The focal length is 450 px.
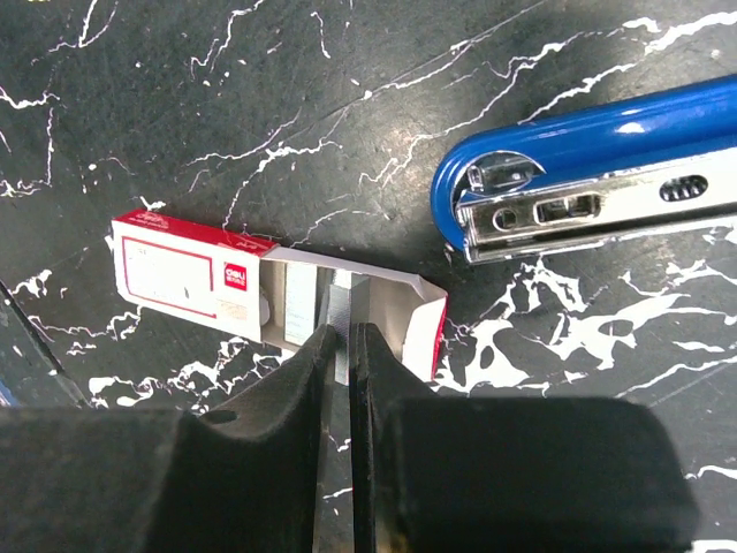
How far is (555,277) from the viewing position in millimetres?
141

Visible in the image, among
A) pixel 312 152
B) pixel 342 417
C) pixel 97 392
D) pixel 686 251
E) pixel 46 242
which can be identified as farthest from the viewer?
pixel 97 392

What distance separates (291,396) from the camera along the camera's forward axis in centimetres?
8.4

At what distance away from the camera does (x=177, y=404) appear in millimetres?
237

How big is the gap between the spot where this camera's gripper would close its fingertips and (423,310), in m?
0.03

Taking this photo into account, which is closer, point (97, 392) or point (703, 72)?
point (703, 72)

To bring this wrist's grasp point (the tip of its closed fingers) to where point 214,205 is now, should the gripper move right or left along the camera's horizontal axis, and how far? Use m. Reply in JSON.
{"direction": "left", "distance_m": 0.052}

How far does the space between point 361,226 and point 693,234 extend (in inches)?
3.88

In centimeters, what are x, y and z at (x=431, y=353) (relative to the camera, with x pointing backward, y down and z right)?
(-16.0, 2.5, 2.2)

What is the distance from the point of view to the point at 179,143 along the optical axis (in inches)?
6.67

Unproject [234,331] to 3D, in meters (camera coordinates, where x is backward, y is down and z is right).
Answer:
(-0.178, 0.020, -0.053)

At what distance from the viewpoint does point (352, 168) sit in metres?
0.15

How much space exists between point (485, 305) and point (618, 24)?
0.284 feet

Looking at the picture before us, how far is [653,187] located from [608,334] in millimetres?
60

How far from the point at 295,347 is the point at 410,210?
7.1 centimetres

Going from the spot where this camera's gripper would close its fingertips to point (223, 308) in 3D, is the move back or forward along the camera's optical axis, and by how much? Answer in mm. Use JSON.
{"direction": "forward", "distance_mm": 25}

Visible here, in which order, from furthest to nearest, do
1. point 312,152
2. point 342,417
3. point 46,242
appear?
1. point 46,242
2. point 342,417
3. point 312,152

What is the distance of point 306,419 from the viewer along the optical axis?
9.0 cm

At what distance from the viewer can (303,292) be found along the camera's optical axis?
166mm

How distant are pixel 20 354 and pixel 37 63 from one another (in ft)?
0.60

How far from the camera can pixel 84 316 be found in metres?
0.23

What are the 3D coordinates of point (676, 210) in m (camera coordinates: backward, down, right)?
(-0.098, -0.015, 0.067)

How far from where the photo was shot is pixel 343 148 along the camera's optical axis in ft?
0.49

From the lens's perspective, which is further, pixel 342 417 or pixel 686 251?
pixel 342 417

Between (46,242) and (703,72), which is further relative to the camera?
(46,242)

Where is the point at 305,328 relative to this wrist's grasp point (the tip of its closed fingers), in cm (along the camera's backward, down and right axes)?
(-2.4, 0.2, -1.6)

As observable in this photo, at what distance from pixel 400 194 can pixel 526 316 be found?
0.06 meters
